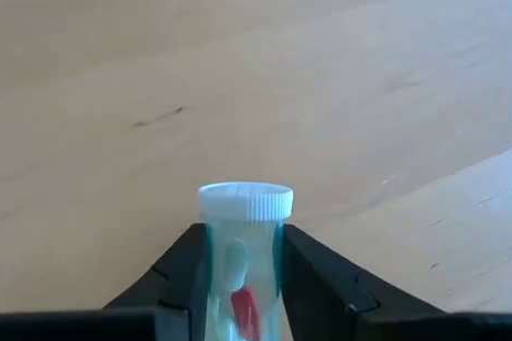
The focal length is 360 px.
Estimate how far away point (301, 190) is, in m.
0.150
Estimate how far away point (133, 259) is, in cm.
13.3
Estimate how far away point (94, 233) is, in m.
0.132
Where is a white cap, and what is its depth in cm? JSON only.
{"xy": [248, 201], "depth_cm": 9.4}
